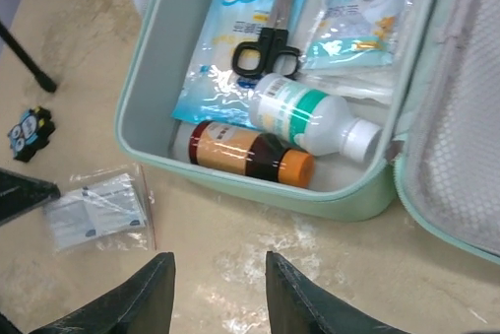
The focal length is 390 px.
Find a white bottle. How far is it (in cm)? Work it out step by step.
Position in the image: (308, 118)
Edges: (304, 149), (324, 93)
Size in the image = √((324 - 304)² + (149 - 93)²) = 59 px
True size ≈ 4.1 cm
Depth = focal length × true size / size in the image = 390 × 4.1 / 59 = 27.1 cm
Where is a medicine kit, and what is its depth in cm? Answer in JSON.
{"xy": [448, 146], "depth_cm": 19.5}
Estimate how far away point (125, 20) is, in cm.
47.1
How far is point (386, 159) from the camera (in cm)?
21.3
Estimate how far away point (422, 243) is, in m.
0.272
